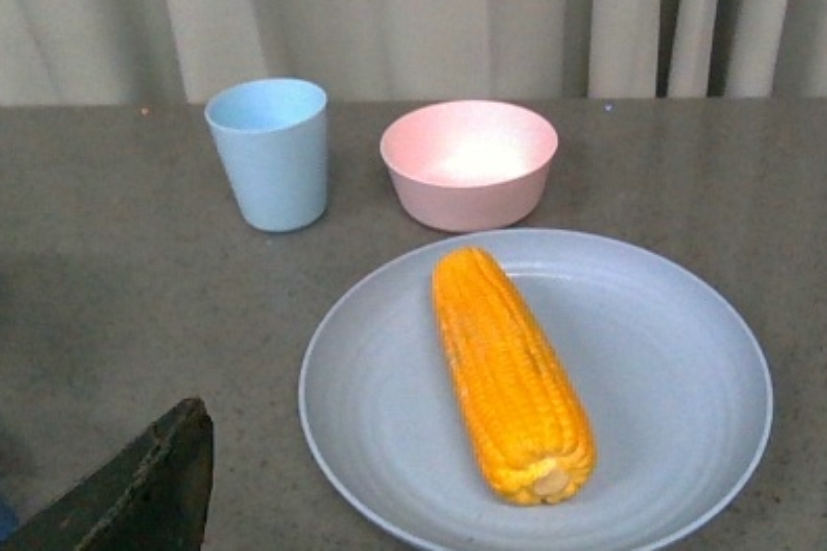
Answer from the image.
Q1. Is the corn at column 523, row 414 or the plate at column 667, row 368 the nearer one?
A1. The corn

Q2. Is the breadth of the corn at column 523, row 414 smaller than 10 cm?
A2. Yes

